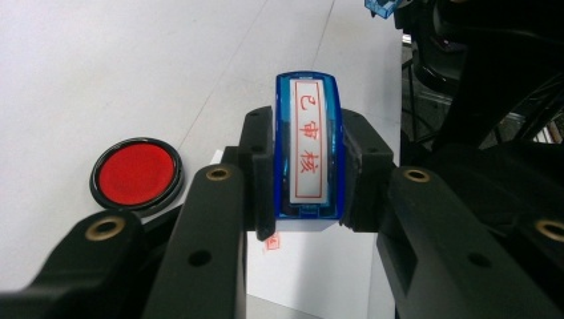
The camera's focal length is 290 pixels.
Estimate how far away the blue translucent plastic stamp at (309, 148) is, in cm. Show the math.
Real size ≈ 5.3 cm
Edges: (309, 72), (309, 218)
Size in the image = 218 − 72 = 146 px
Distance from the camera = focal length × real size / size in the image = 290 × 5.3 / 146 = 10.5 cm
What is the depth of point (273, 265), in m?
0.210
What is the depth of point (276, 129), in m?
0.099
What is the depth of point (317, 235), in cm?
22.6
